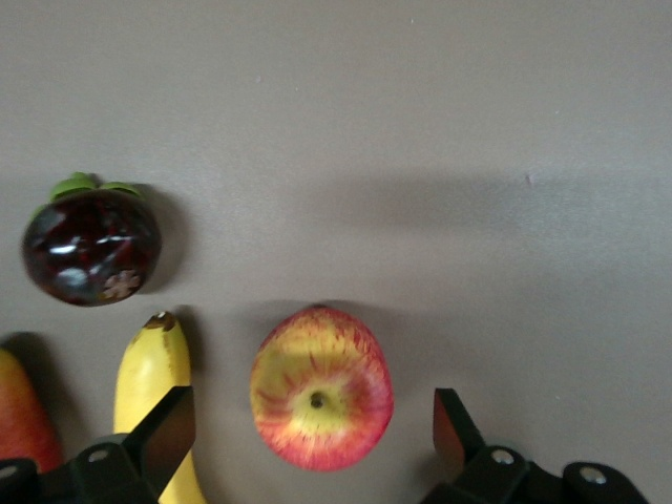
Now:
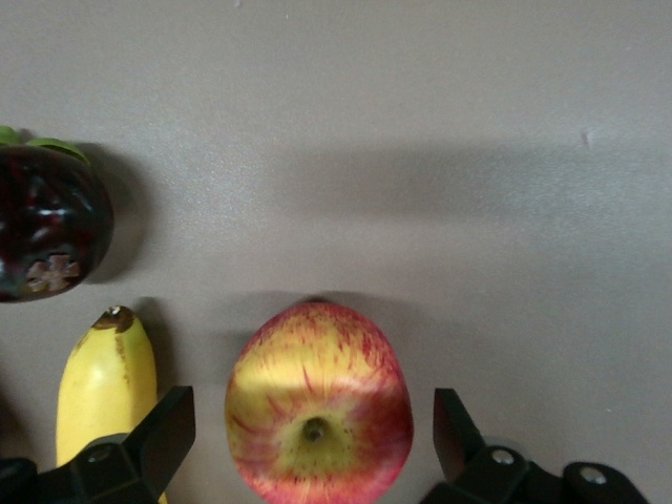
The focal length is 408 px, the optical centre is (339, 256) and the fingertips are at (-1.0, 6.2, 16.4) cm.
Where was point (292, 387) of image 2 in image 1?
[302, 367]
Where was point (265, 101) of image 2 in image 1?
[279, 151]
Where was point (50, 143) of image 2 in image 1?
[118, 186]
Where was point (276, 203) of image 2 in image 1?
[287, 230]
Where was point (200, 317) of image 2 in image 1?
[227, 320]
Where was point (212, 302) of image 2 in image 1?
[236, 309]
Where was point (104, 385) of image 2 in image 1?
[153, 372]
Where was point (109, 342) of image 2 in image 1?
[157, 339]
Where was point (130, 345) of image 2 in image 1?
[173, 341]
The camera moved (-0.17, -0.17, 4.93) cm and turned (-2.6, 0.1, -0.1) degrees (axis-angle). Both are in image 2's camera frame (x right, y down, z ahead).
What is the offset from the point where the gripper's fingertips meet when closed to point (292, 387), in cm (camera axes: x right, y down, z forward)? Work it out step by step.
Same point in image 1: (302, 367)
Lens distortion: small
With the camera's turn undone = (302, 367) rotated by (2.6, -0.1, 0.1) degrees = (302, 347)
Shift in y = 347 - 387 = -40 px
Pixels from centre = 347 - 256 = 91 px
Depth = (focal length · move down - pixels from centre · move ahead) / shift = (408 · (-0.17) - 91 · 4.93) / (-40) = (-69.36 - 448.63) / (-40) = -517.99 / (-40) = 12.9 cm
Right of the camera = (x - centre x) · depth / focal length = (292 - 339) · 12.9 / 408 = -1.5 cm
Down from the camera = (y - centre y) · depth / focal length = (387 - 256) · 12.9 / 408 = 4.1 cm
From the fingertips = (right, down, depth) - fingertips = (-1.5, 4.1, 12.9) - (-1.0, 6.2, 16.4) = (-0.5, -2.1, -3.5) cm
Between the fingers? no
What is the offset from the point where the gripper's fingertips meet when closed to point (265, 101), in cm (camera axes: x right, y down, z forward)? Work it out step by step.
Same point in image 1: (279, 151)
Lens distortion: small
With the camera's turn undone = (279, 151) rotated by (2.6, -0.1, 0.1) degrees = (278, 131)
Shift in y = 131 - 101 = 30 px
Pixels from centre = 131 - 256 = -125 px
Depth = (focal length · move down - pixels from centre · move ahead) / shift = (408 · (-0.17) - (-125) · 4.93) / 30 = (-69.36 - (-616.25)) / 30 = 546.89 / 30 = 18.2 cm
Right of the camera = (x - centre x) · depth / focal length = (265 - 339) · 18.2 / 408 = -3.3 cm
Down from the camera = (y - centre y) · depth / focal length = (101 - 256) · 18.2 / 408 = -6.9 cm
From the fingertips = (right, down, depth) - fingertips = (-3.3, -6.9, 18.2) - (-1.0, 6.2, 16.4) = (-2.3, -13.1, 1.8) cm
Between the fingers? no
